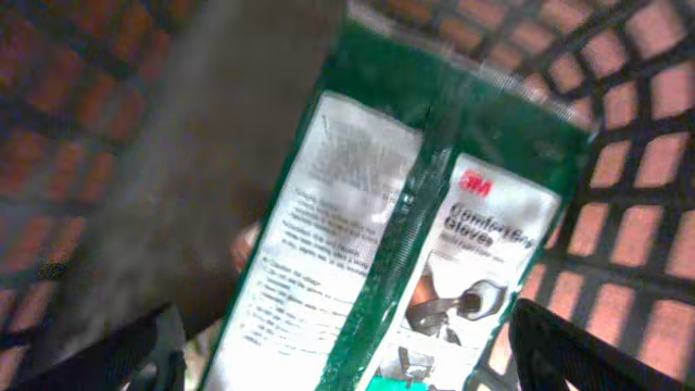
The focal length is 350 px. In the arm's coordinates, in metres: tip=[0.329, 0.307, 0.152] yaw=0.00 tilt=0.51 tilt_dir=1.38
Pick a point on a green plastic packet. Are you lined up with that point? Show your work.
Green plastic packet: at (432, 168)
Where the gripper would land: (331, 278)
Offset right in the picture ≈ 0.045 m
Offset up in the picture ≈ 0.050 m
Picture right, in the arm's axes = (cos(yaw), sin(yaw)) = (cos(0.00), sin(0.00)) = (1.000, 0.000)
Picture up, in the arm's axes = (-sin(yaw), cos(yaw)) = (0.000, 1.000)
Move = offset right · picture right + offset up · picture up = 0.045 · (1.000, 0.000) + 0.050 · (0.000, 1.000) = (0.045, 0.050) m
Goal = tip + move = (0.329, 0.307) + (0.045, 0.050) = (0.374, 0.357) m
Distance to move = √(0.045² + 0.050²) = 0.067 m
Lined up (within 0.02 m)? 0.067 ≥ 0.02, so no
